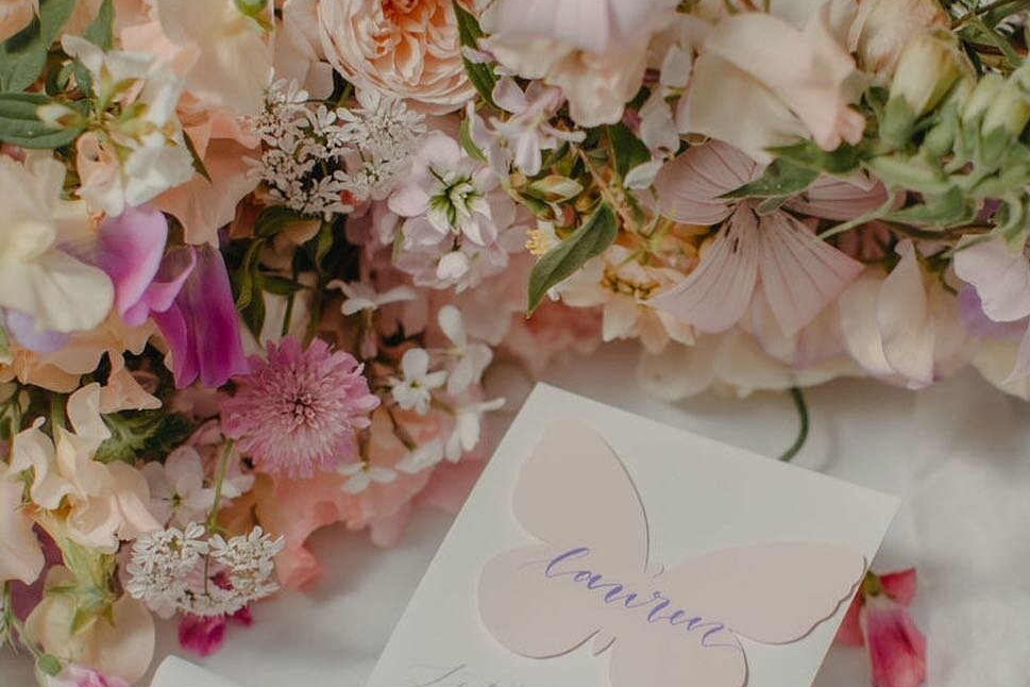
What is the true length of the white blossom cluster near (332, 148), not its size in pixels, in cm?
4.4 cm
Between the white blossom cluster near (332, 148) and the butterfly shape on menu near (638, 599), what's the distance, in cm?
15.5 cm
